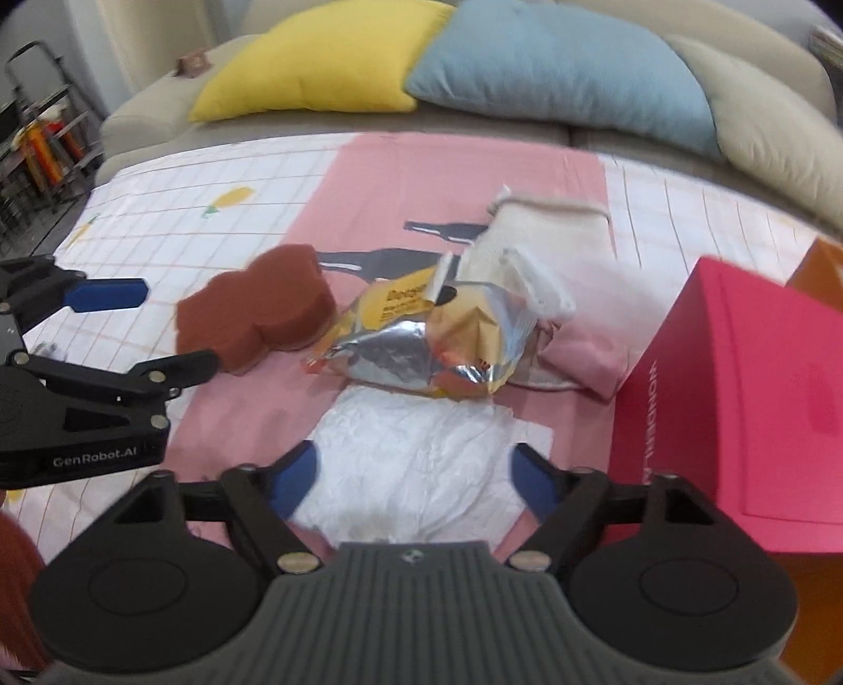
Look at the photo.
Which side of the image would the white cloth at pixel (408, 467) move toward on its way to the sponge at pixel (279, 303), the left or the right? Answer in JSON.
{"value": "left"}
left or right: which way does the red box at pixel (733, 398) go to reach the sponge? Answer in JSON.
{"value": "left"}
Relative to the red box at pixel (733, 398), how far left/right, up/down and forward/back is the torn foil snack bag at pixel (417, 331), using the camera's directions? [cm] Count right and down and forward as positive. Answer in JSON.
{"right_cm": -10.2, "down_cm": -2.6, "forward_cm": 10.2}
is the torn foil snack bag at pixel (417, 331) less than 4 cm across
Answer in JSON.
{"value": false}
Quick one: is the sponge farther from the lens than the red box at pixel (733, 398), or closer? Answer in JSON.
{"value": "farther"}
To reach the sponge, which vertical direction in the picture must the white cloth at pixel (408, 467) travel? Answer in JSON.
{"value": "up"}
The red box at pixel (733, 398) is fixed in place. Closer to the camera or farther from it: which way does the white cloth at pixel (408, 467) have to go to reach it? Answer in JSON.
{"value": "closer"}
